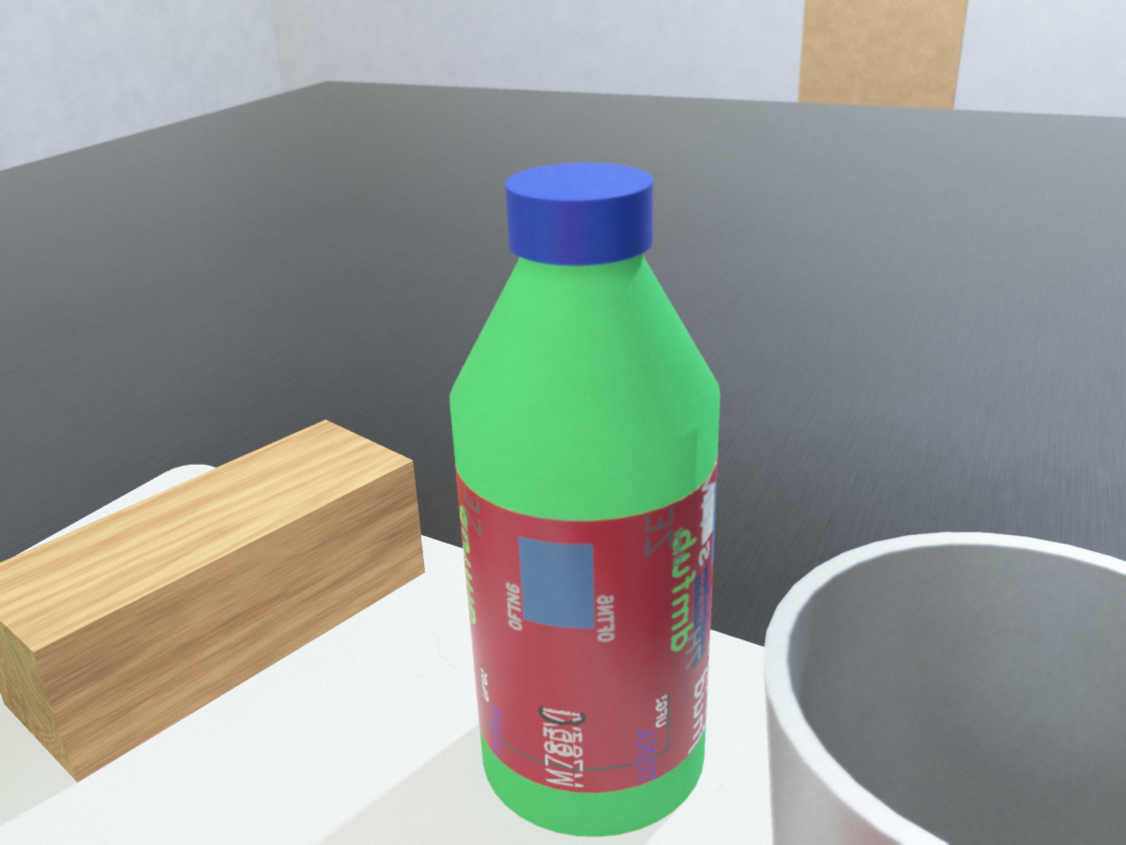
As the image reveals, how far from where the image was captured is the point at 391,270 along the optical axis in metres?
0.645

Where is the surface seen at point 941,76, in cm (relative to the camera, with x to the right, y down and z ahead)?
(76.9, -70.2, 210.0)

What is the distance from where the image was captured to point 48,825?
0.262 meters

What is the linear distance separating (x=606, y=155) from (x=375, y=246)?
0.961 ft

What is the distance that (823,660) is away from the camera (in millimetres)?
161

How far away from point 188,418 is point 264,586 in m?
0.192

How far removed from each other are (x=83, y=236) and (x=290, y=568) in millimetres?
528

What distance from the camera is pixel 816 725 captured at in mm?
164

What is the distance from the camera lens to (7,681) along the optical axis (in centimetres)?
28.8

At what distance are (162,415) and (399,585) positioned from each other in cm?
18.9

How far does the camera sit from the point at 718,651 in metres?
0.314

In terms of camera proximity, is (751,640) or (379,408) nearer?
(751,640)

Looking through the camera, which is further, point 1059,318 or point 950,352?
point 1059,318

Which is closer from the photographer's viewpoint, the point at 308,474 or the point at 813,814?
the point at 813,814

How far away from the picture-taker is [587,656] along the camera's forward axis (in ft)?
0.747

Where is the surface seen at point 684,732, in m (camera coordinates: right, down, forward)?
(0.030, 0.075, 0.251)

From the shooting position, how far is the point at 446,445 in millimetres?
438

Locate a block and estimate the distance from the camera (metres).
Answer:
[200,590], 0.287 metres
